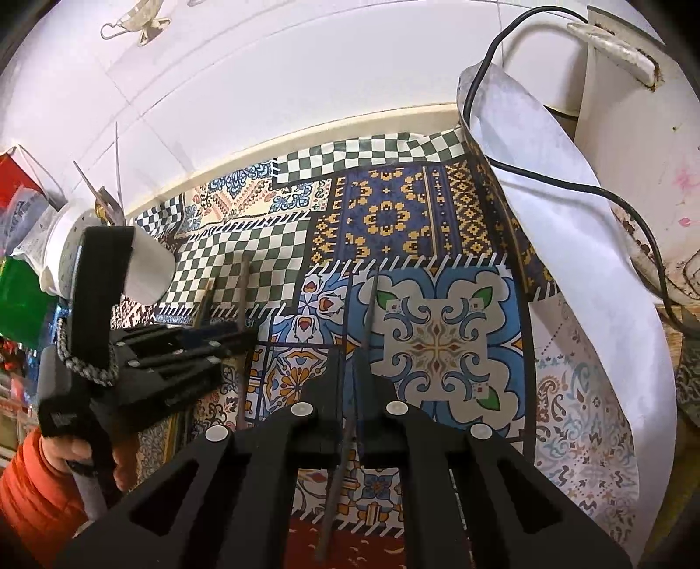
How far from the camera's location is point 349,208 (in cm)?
25.4

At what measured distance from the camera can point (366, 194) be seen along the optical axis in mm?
256

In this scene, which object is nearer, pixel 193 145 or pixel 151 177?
pixel 193 145

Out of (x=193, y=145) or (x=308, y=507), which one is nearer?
(x=308, y=507)

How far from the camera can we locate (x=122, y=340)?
144mm

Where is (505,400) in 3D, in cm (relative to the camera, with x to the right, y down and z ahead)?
(10.8, 7.4, 14.4)

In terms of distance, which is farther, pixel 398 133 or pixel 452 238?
pixel 398 133

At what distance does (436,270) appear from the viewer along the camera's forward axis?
0.201 meters

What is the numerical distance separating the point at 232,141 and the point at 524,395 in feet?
1.331

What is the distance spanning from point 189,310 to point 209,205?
163 millimetres

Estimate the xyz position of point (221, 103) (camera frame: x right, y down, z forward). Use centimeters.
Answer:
(-14.5, -22.1, 24.2)

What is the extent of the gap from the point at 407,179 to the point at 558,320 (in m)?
0.192

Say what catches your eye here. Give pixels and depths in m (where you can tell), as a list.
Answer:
- black cable (587,188)
- orange sleeve (29,494)
- thin dark stick (372,297): 0.206 m
- white cabinet (633,174)

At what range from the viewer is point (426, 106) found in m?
0.242

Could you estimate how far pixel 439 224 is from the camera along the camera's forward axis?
219 mm

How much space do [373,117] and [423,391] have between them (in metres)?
0.277

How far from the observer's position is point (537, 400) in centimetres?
13.5

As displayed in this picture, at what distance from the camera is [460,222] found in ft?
0.703
